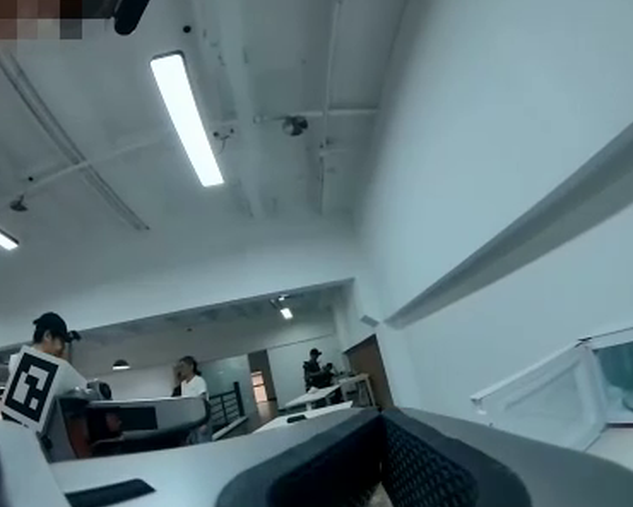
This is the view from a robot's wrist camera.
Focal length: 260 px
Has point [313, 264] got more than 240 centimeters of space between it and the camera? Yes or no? Yes.
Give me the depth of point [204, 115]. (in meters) About 1.753 meters.
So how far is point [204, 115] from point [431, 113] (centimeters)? About 150.6 centimeters.
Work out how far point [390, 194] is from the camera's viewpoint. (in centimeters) About 217.7 centimeters.
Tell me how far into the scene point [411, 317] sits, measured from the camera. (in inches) About 99.5 inches.
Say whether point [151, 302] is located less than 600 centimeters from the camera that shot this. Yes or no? Yes.
